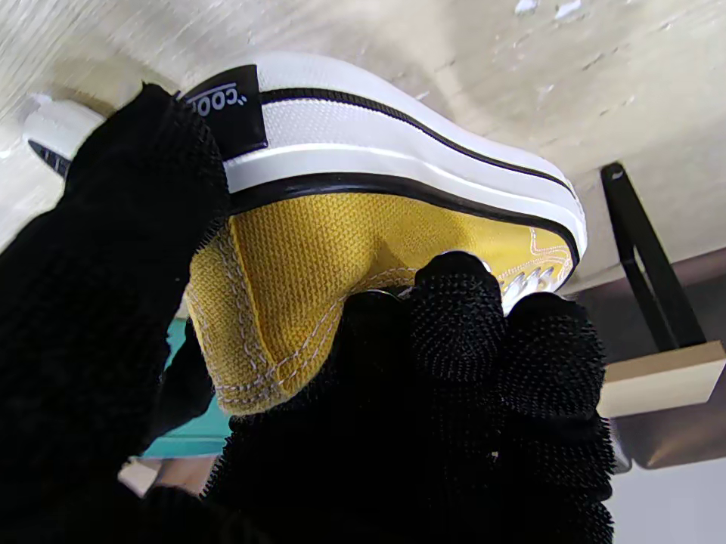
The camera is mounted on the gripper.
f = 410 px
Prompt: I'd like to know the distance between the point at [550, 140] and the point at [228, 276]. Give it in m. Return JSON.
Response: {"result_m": 0.29}

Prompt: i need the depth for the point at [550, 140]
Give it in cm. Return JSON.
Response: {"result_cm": 31}

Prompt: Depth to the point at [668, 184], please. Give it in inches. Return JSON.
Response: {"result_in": 14}

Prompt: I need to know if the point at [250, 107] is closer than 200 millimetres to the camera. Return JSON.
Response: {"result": true}

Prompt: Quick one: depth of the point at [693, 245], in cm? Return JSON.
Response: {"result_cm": 45}

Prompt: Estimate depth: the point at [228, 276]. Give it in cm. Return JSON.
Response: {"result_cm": 10}

